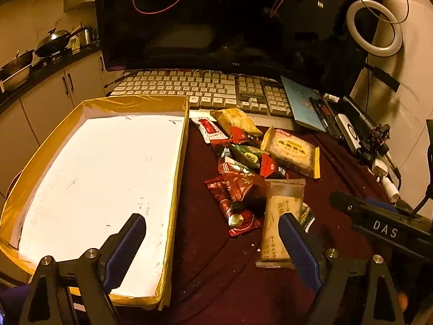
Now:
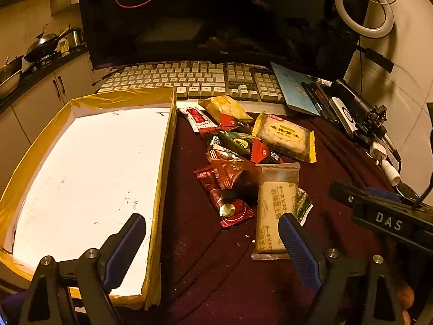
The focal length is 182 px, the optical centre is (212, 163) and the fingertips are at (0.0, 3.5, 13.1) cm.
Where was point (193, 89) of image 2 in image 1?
[205, 100]
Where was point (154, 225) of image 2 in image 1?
[170, 231]
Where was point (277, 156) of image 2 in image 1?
[284, 170]
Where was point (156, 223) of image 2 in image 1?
[171, 229]
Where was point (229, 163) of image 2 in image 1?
[241, 177]
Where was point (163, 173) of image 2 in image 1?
[177, 181]
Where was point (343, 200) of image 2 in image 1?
[343, 208]
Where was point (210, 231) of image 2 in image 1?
[219, 239]
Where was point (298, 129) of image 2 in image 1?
[305, 145]
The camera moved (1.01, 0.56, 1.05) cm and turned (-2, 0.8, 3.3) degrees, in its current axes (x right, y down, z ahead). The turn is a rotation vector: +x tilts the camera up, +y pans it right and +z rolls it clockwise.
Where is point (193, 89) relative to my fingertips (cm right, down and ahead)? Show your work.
In image 1: (205, 100)
Lens distortion: small
Corrected for the turn = (205, 100) rotated by (2, -0.8, -3.3) degrees = (198, 93)
Parallax in x = 198 - 193 = 5 px, too small to triangulate
Depth ~ 31.7 cm
Right of the camera ~ -3.5 cm
Down from the camera ~ -13.7 cm
Offset = (right, down, depth) - fingertips = (-3.5, -13.7, 31.7) - (0.0, 3.5, 13.1) = (-3.5, -17.2, 18.6) cm
If I closed now, would that point be between the fingertips? no
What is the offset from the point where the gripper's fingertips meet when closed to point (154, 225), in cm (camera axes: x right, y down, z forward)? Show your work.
In image 1: (170, 231)
Lens distortion: too large to triangulate
Depth ~ 12.0 cm
Right of the camera ~ -4.1 cm
Down from the camera ~ 4.3 cm
Offset = (right, down, depth) - fingertips = (-4.1, 4.3, 12.0) - (0.0, 3.5, 13.1) = (-4.1, 0.8, -1.1) cm
If I closed now, would that point be between the fingertips? maybe
